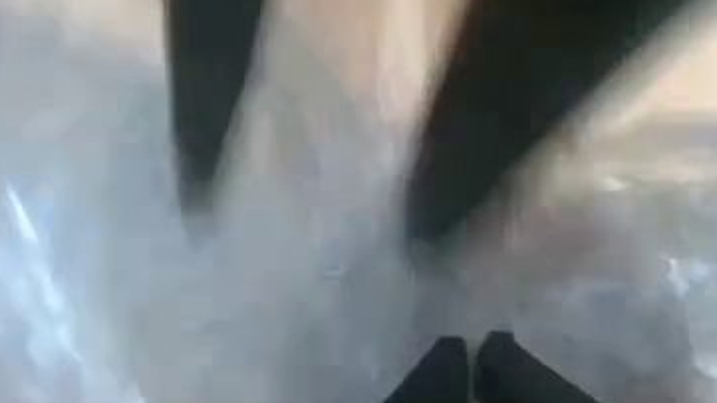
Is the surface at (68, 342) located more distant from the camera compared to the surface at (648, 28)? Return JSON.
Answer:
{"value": true}
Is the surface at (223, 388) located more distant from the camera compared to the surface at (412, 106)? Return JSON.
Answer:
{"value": false}
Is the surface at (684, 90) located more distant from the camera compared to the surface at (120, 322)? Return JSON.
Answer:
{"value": true}
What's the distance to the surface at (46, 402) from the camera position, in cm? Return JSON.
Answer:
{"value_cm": 21.2}
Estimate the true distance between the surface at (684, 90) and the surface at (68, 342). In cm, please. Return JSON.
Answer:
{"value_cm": 26.9}
